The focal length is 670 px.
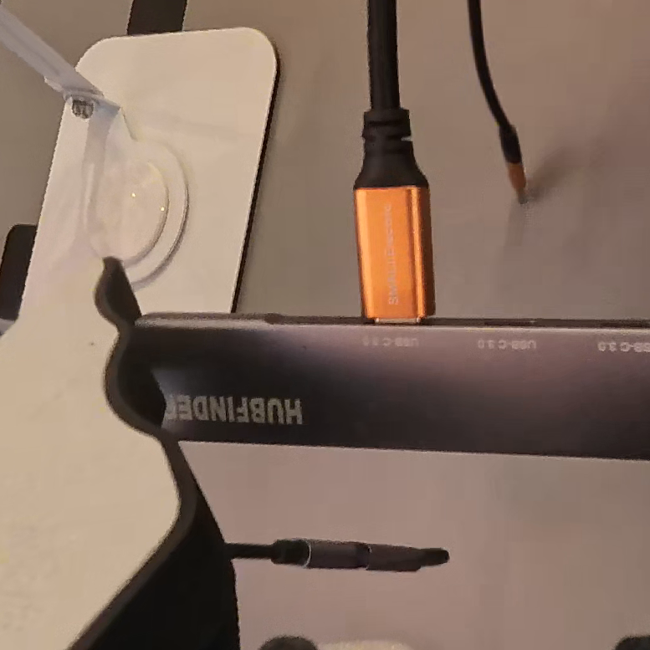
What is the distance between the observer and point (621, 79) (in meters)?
0.274

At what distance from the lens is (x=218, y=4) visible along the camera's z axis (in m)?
0.419

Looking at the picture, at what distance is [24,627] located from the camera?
0.229 feet

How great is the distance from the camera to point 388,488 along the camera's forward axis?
1.045 ft

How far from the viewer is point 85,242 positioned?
448 mm

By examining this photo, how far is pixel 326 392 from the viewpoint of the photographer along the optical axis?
0.365ft

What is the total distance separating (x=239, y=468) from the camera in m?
0.369

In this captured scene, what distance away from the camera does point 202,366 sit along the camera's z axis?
0.386 ft
